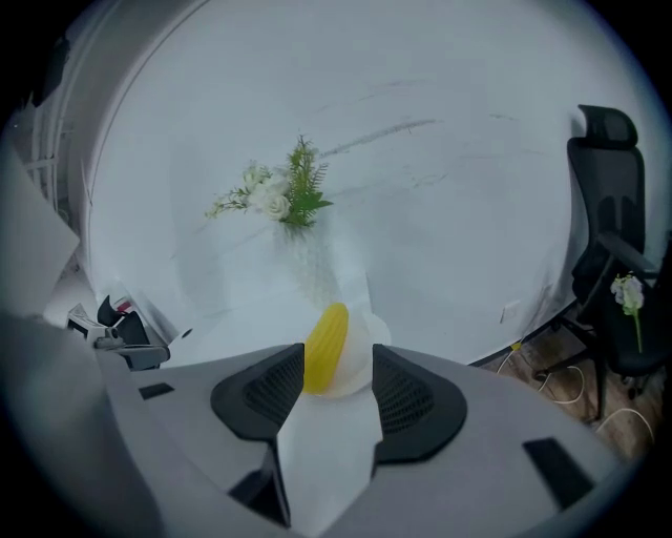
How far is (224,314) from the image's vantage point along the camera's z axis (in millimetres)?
538

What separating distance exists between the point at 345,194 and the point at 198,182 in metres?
0.46

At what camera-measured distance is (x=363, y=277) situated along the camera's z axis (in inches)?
15.69

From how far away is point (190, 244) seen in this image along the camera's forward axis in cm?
45.7

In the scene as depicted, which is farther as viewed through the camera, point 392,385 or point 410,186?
point 410,186

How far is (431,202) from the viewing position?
0.34 meters

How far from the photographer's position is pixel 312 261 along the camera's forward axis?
0.945 ft

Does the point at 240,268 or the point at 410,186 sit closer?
the point at 410,186

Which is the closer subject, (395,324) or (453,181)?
(453,181)

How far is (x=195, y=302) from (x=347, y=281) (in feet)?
2.31

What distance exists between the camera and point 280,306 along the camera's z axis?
1.431 feet

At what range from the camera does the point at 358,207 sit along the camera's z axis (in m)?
0.36

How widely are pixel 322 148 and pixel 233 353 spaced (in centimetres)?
52.5

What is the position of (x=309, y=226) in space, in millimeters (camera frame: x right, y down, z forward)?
(-49, -78, 282)

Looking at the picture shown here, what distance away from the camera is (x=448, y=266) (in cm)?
40.6

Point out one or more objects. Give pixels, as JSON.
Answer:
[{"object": "corn", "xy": [327, 342]}]

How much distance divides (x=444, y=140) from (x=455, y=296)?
0.45m

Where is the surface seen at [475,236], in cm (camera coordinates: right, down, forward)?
(39.6, -9.1, 36.2)
